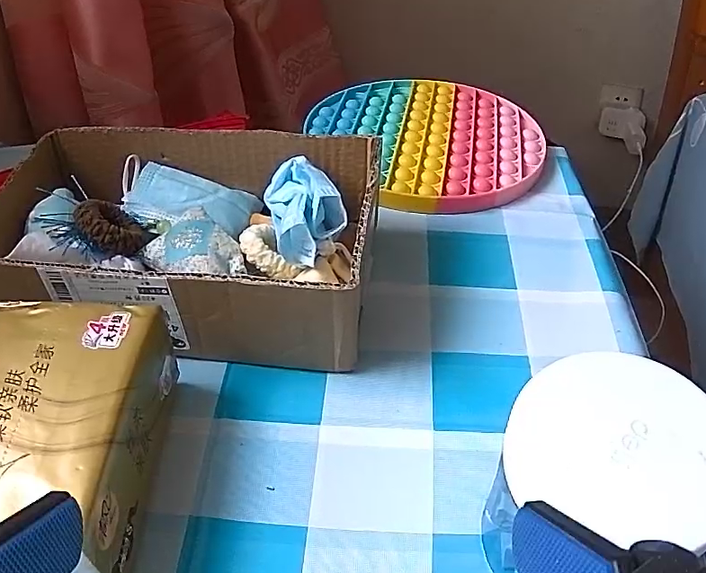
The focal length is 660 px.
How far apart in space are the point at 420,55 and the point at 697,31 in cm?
49.8

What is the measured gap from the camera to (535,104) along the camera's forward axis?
4.019 ft

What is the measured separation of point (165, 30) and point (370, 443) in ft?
1.67

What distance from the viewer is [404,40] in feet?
3.80

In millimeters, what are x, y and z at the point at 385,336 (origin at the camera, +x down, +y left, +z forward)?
(28, -18, 378)

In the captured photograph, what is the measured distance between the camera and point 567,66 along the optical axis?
1.17 m

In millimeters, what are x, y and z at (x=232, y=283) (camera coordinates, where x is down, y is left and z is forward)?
(-2, 57, 315)

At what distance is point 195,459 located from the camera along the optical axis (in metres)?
0.31

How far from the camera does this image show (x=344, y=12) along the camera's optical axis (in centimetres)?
112.6

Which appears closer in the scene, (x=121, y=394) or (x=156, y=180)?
(x=121, y=394)

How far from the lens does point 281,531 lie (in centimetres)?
28.4

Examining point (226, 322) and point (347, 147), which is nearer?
point (226, 322)

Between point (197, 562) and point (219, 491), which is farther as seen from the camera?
point (219, 491)

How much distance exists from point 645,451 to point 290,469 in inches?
6.42

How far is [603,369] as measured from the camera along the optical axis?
0.864 ft

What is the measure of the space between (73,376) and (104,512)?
0.07m

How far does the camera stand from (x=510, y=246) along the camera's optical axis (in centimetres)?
44.4

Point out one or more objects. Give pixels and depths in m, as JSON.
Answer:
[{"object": "checked table", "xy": [324, 451], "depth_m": 0.317}, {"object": "round rainbow toy", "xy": [432, 145], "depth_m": 0.518}, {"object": "white-lidded jar", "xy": [621, 451], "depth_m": 0.234}]
